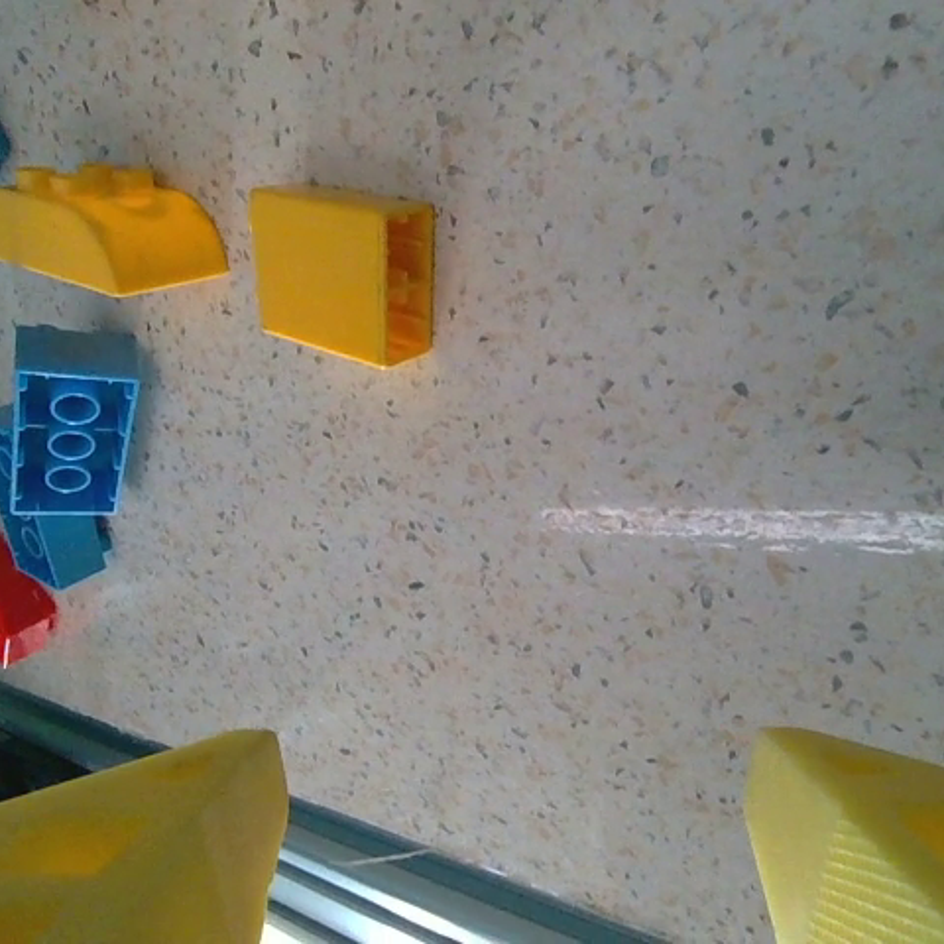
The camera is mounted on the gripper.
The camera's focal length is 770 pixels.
[request] in the frame, does the yellow lego located at [345, 256] sit left or right of the red lego located at [8, 608]?
A) right
B) left
[reply] A) right
[request] Imagine someone sliding the yellow lego located at [345, 256] over to the blue brick located at [77, 378]. Right or left, in the image?
A) left
B) right
[reply] A) left
[request] To drag the red lego located at [8, 608] across to the blue brick located at [77, 378], does it go up or down in the image?
A) up
B) down
[reply] A) up
[request] Considering only the image's vertical axis, to reach the red lego located at [8, 608], which way does the yellow lego located at [345, 256] need to move?
A) up
B) down
[reply] B) down
[request] Is the blue brick located at [77, 378] farther from or closer to the camera than the yellow lego located at [345, 256]? State which.
A) farther
B) closer
[reply] A) farther
